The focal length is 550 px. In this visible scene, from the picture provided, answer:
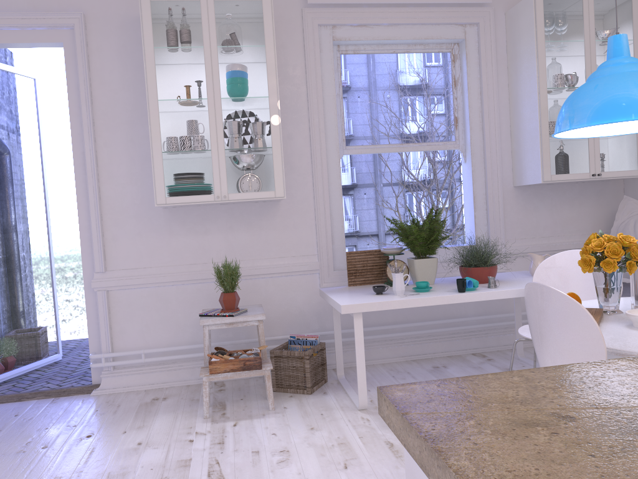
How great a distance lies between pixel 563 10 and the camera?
3834 mm

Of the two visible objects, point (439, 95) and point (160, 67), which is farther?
point (439, 95)

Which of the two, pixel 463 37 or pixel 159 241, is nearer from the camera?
pixel 159 241

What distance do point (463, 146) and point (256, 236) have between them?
1758 millimetres

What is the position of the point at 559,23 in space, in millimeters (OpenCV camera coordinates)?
(1666, -1497, 3832)

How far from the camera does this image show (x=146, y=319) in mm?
3837

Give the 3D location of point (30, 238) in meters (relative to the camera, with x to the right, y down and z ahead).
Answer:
(-2.34, -0.01, 4.47)

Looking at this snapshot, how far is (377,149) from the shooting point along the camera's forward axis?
4.19m

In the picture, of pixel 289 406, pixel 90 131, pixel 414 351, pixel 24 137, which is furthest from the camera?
pixel 24 137

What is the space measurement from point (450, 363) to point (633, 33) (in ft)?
8.79

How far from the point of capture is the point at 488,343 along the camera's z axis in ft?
13.9

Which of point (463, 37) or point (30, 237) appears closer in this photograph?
point (463, 37)

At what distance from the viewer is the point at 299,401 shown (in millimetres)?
3348

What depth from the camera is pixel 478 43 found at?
4.19 m

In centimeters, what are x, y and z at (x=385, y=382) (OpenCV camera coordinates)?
(43, 93, 361)

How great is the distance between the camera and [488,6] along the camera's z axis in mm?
4158

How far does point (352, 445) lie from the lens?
2.67 m

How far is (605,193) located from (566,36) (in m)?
1.29

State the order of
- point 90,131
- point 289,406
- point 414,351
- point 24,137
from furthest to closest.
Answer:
point 24,137 > point 414,351 > point 90,131 > point 289,406

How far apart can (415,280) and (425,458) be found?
295 cm

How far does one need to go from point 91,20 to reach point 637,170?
12.9 feet

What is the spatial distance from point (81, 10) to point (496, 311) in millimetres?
3661

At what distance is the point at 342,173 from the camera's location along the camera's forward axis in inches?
292
